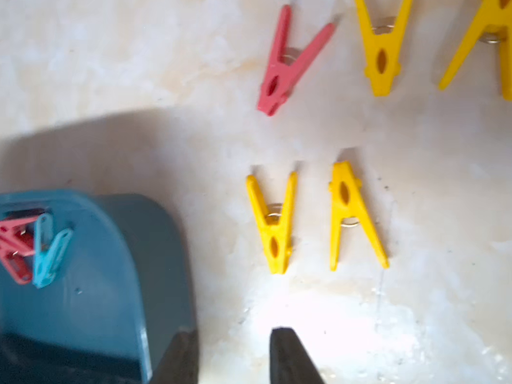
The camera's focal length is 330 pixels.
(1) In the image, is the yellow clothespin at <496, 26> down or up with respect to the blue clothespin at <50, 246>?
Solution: Up.
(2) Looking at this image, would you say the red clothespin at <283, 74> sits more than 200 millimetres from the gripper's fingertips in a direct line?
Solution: No.
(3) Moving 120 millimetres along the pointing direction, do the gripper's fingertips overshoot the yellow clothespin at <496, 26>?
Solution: Yes.
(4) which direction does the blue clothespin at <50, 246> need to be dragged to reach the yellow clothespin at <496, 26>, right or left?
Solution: Right.
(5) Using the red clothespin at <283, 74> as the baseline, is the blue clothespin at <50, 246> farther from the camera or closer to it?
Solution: Farther.
